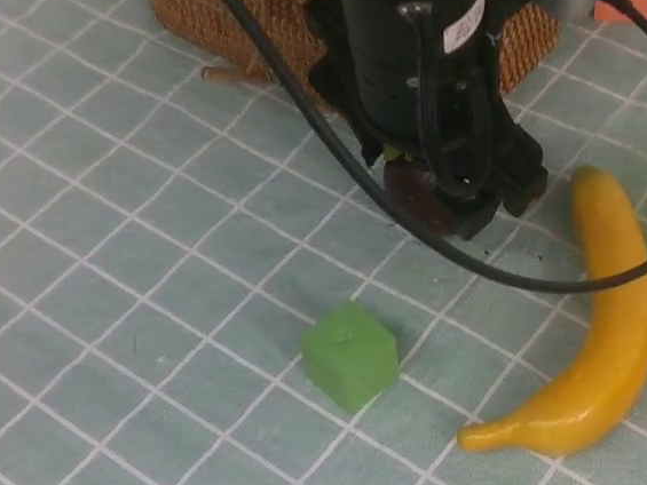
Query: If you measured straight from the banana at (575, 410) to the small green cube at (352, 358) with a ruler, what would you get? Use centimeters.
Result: Straight line: 10.9 cm.
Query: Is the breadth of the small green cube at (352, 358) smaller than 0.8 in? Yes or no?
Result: no
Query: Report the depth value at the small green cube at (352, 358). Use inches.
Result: 19.8 in from the camera.
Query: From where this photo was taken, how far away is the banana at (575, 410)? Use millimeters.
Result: I'd say 482 mm.
